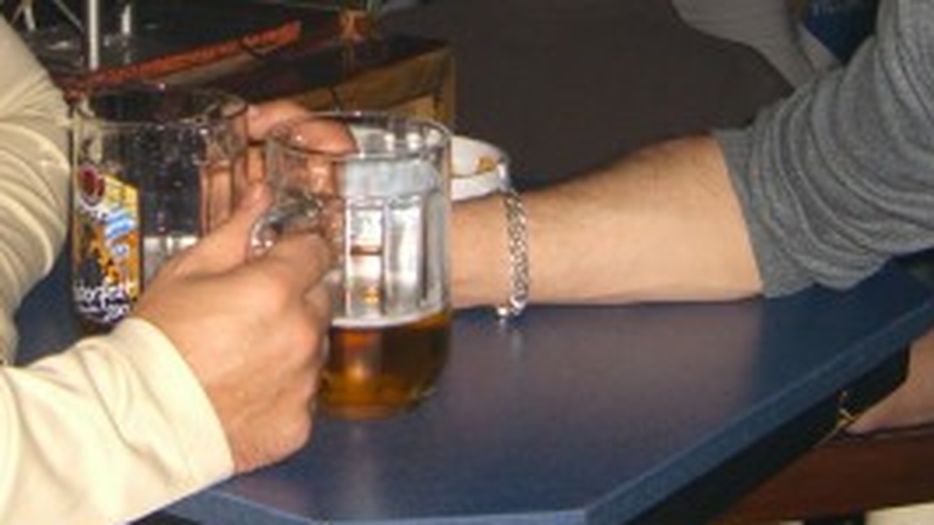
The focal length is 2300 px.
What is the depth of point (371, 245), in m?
1.07
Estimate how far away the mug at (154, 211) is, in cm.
120.5
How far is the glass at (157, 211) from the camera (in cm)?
120.5
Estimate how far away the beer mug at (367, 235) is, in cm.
111.6
